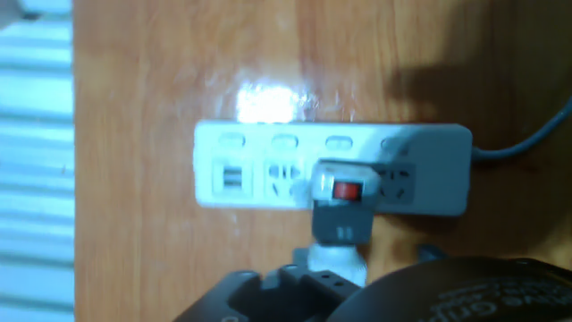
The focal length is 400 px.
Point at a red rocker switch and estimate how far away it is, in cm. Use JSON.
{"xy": [348, 190], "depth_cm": 24.9}
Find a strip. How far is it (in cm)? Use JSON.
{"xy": [268, 165], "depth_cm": 31.8}
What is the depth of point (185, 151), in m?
0.354
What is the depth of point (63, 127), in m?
0.361
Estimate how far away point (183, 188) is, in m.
0.359
